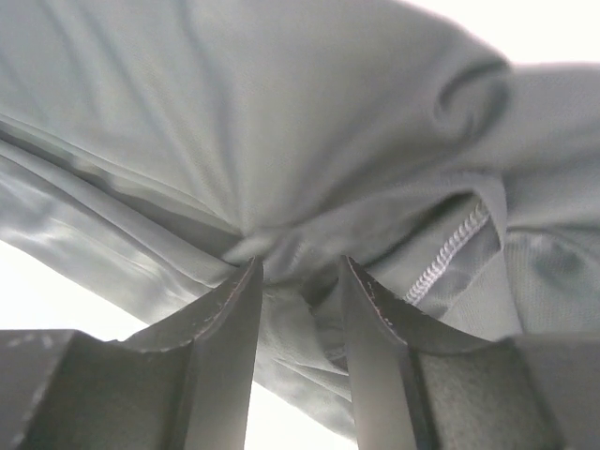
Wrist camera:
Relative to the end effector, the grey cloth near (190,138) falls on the left.
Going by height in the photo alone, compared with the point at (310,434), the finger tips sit higher.
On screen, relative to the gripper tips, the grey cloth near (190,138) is higher.
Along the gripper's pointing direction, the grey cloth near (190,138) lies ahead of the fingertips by 0.064 m.
